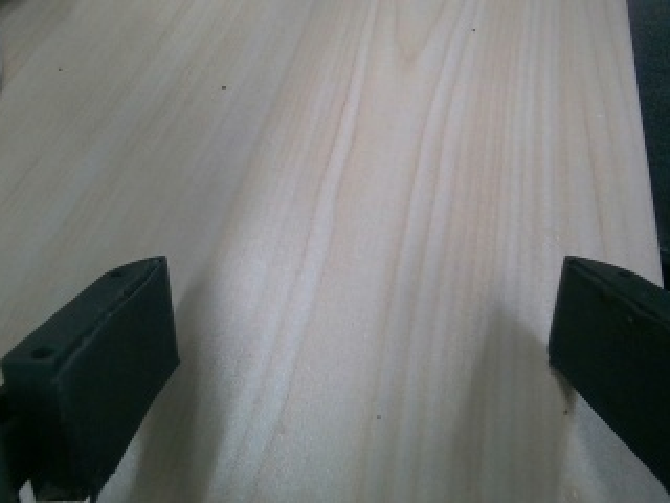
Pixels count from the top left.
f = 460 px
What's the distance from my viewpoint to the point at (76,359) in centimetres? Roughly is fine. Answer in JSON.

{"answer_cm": 6}

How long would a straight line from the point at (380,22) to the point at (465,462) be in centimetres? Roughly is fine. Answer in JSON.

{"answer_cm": 14}

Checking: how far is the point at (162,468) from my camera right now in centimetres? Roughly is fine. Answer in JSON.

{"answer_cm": 9}

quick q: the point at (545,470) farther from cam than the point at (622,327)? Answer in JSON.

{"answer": true}

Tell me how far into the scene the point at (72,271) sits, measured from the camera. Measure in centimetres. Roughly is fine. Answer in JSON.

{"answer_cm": 11}

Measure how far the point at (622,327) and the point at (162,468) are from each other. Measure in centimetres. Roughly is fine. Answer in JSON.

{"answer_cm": 9}

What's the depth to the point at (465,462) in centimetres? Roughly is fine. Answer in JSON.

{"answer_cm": 9}

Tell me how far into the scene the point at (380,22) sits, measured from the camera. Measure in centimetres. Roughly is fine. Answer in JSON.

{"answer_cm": 16}

